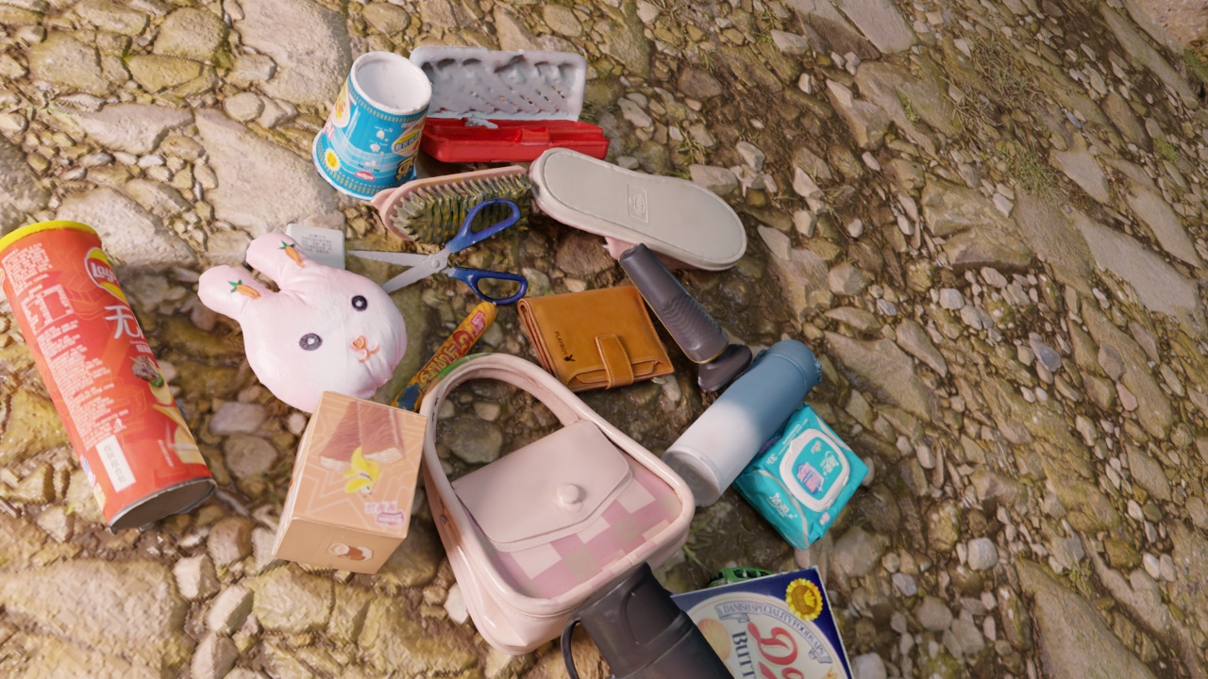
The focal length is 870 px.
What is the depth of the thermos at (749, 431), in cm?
84.3
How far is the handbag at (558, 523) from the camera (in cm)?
70.3
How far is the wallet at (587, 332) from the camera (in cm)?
82.5
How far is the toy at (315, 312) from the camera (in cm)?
66.5
